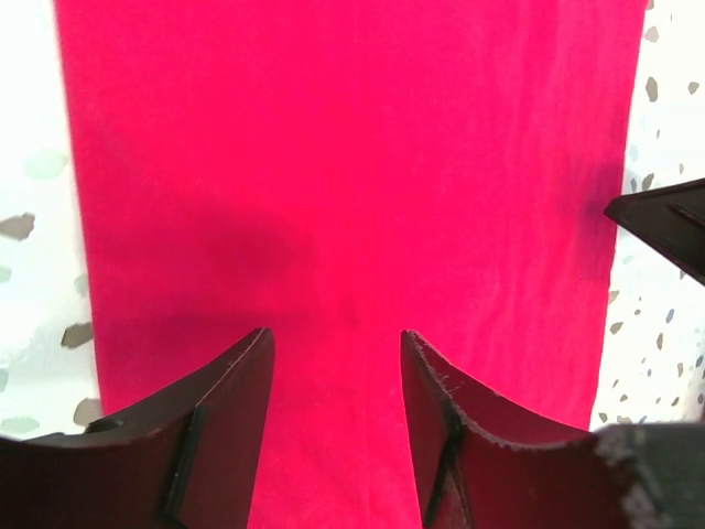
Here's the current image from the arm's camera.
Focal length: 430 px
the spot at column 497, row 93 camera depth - 244 millimeters.
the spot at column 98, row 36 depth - 149 millimeters.
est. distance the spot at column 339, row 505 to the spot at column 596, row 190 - 270 millimeters.
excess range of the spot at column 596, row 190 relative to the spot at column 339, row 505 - 68 millimeters.
